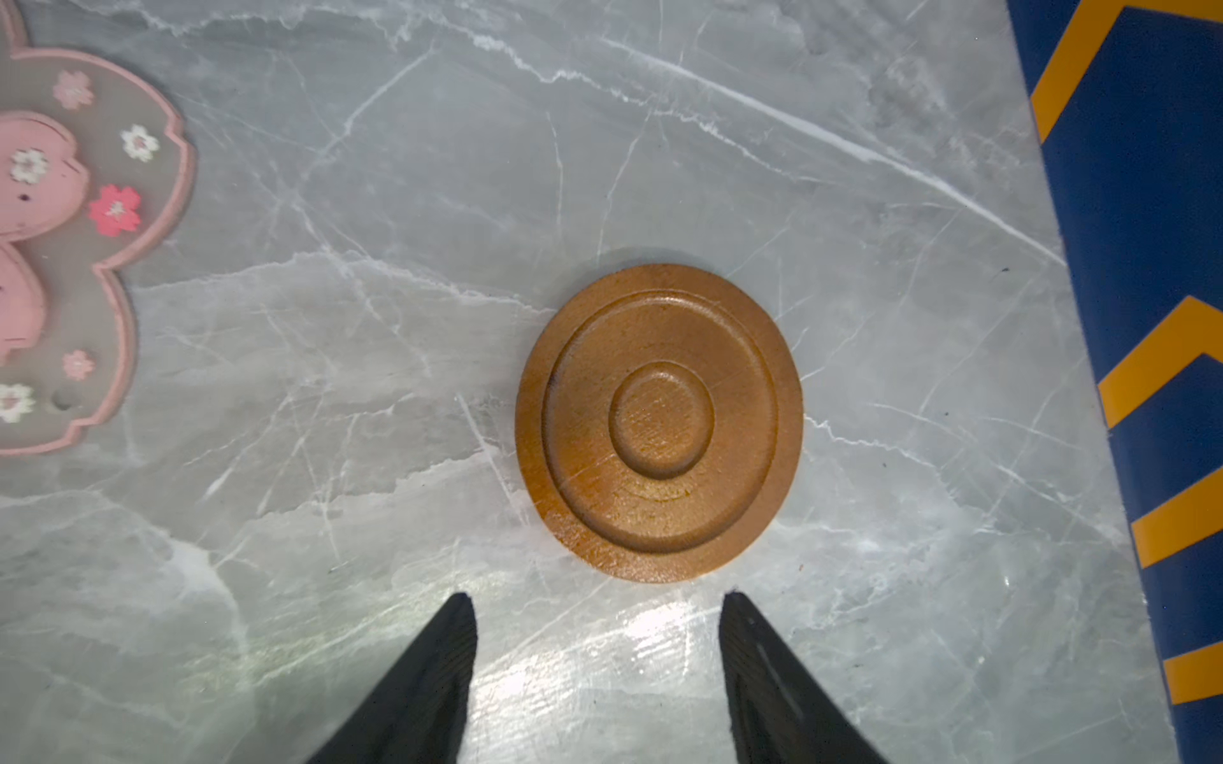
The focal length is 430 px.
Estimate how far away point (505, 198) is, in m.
0.160
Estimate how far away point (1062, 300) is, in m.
0.200
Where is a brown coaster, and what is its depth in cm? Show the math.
Pixel: (660, 393)
Edge pixels: (516, 423), (802, 423)
Apparent size = 802 − 516 = 286 px
Actual size ≈ 10.8 cm
Distance = focal length × actual size ÷ apparent size = 430 × 10.8 ÷ 286 = 16.2 cm
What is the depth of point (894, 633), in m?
0.184
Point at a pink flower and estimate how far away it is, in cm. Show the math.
Pixel: (112, 211)
Edge pixels: (114, 236), (115, 185)
Apparent size = √((115 − 114)² + (236 − 185)²) = 51 px
Actual size ≈ 1.5 cm
Distance = focal length × actual size ÷ apparent size = 430 × 1.5 ÷ 51 = 12.6 cm
